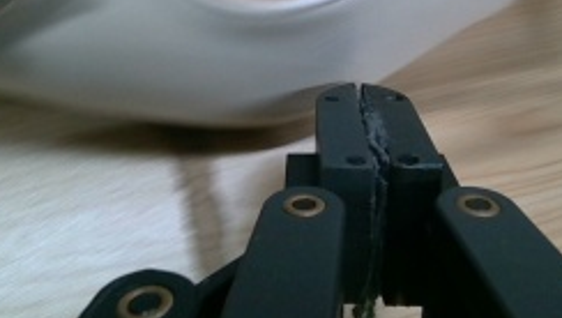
<question>need distance the surface at (270,185) to the surface at (24,141)</question>
<answer>5.2 centimetres</answer>
<question>How far does the camera sit from the surface at (270,185)?</question>
<answer>11.6 centimetres</answer>
<question>Camera distance of the surface at (67,208)?</question>
<answer>10.3 centimetres</answer>
<question>What's the distance to the surface at (542,93) from the camera position?</question>
<answer>15.2 centimetres</answer>
<question>The surface at (183,203) is less than 6 centimetres from camera, true?</question>
<answer>No</answer>
<question>Check whether the distance from the camera to the surface at (471,65) exceeds 20 centimetres.</question>
<answer>No</answer>
<question>Say the depth of the surface at (24,141).</question>
<answer>10.5 centimetres</answer>
<question>From the viewpoint of this shot, is the surface at (233,208) under 7.4 centimetres away?</question>
<answer>No</answer>
